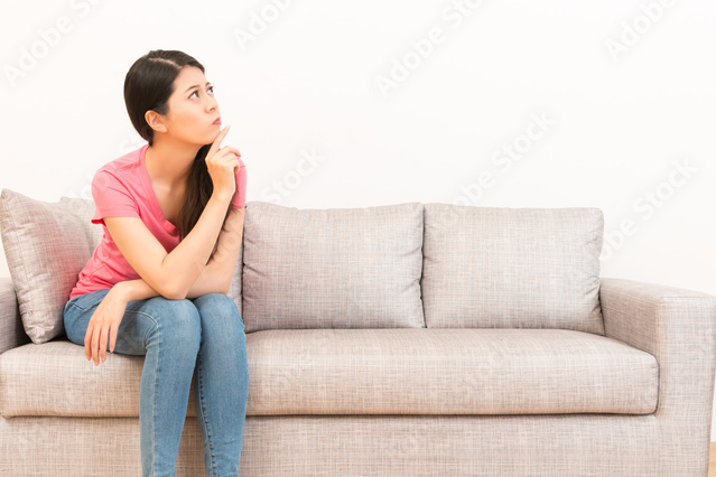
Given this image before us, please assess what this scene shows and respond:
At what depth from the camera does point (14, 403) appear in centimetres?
186

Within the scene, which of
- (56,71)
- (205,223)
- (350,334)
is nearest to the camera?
(205,223)

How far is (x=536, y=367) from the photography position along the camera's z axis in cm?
192

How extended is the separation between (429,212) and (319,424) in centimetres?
85

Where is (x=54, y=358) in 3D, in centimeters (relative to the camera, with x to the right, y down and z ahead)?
(-71, 28, 187)

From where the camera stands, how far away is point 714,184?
277cm

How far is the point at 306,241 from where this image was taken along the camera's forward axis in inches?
93.5

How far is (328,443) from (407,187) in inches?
43.7

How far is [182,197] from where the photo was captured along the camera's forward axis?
1.96 m

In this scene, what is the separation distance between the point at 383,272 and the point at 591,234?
0.66 metres

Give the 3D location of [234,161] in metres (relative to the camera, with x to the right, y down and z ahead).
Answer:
(-0.29, -0.18, 1.84)

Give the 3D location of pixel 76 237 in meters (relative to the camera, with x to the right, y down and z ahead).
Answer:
(-0.78, 0.00, 2.20)

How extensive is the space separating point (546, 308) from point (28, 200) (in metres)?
1.48

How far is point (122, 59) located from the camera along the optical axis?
2.69 meters

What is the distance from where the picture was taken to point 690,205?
2777 mm

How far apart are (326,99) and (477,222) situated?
696 millimetres

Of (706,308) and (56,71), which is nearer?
(706,308)

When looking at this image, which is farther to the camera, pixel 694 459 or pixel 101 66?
pixel 101 66

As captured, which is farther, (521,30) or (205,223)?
(521,30)

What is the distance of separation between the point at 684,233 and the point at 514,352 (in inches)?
46.1

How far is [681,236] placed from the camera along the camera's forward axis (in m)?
2.78

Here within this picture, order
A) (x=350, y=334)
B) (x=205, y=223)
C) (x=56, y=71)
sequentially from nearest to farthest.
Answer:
(x=205, y=223) < (x=350, y=334) < (x=56, y=71)

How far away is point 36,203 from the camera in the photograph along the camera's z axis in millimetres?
2095
